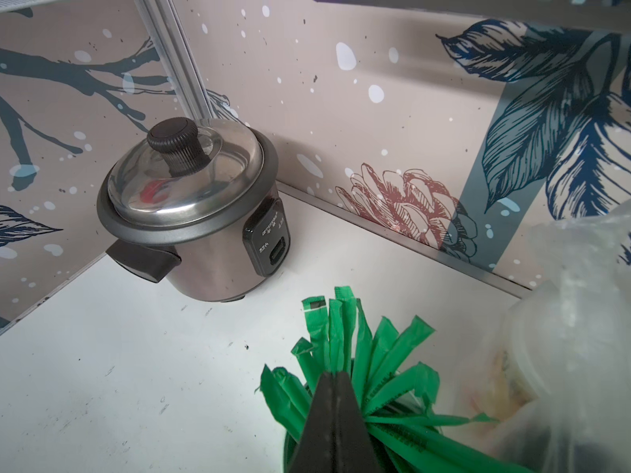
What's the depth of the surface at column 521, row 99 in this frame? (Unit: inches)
Approximately 10.8 in
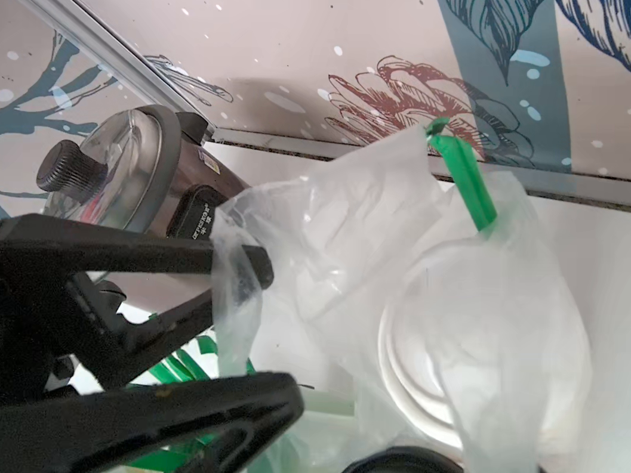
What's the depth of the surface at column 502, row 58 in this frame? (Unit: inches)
Approximately 12.3 in
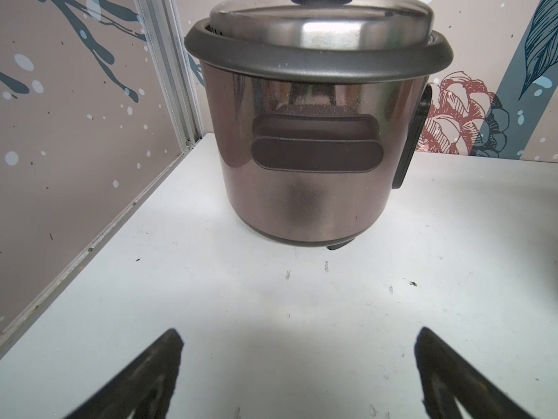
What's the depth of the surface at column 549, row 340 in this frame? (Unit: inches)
Approximately 7.0 in
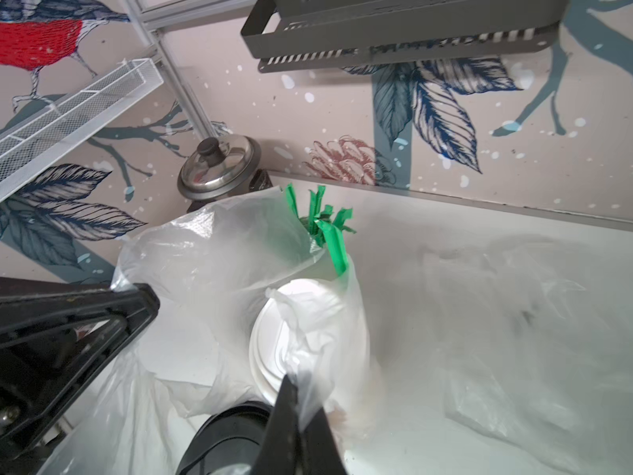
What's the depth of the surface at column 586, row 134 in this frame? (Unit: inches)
Approximately 18.4 in
